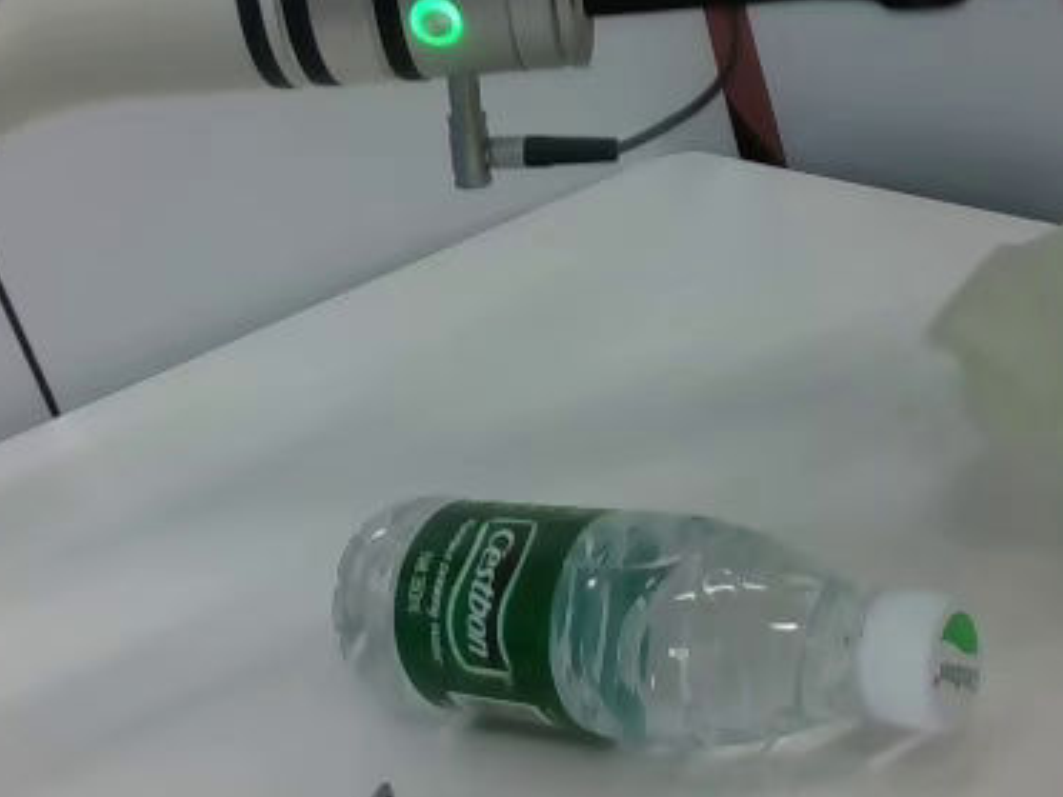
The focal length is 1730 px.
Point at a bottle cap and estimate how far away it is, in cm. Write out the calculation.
Pixel: (921, 641)
Edges: (918, 592), (918, 729)
Apparent size = 729 - 592 = 137 px
Physical size: about 3.1 cm
Distance from the camera = focal length * physical size / apparent size = 1730 * 3.1 / 137 = 39.1 cm
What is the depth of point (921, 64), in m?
0.792
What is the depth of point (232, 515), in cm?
67.1
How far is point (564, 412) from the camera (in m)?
0.667
